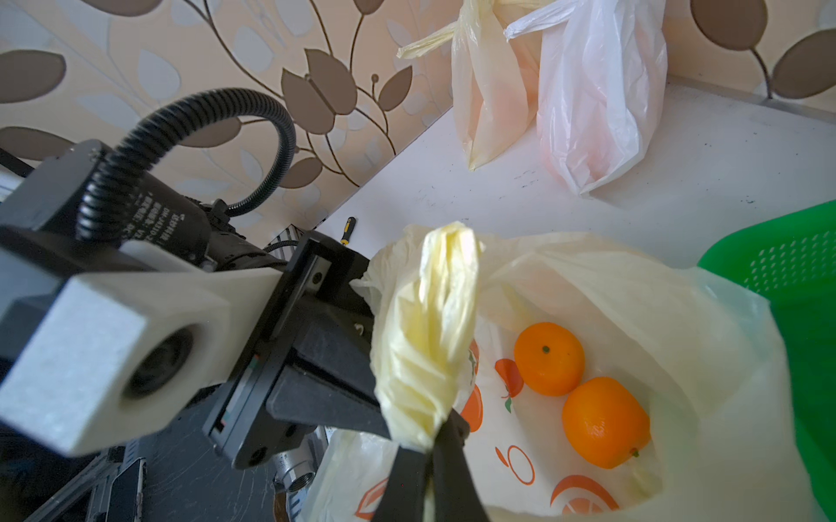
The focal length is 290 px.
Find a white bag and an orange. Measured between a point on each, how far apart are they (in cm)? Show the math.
White bag: at (605, 51), depth ≈ 33.5 cm
Orange: at (605, 417), depth ≈ 25.9 cm
Gap in the image plane ≈ 35.6 cm
Depth gap = 33.5 - 25.9 = 7.6 cm
Straight-line distance = √(gap in the image plane² + depth gap²) = √(35.6² + 7.6²) = 36.4 cm
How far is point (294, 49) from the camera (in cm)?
56.8
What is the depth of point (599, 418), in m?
0.261
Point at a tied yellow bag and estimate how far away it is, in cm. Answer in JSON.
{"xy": [494, 66], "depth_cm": 46.0}
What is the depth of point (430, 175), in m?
0.612
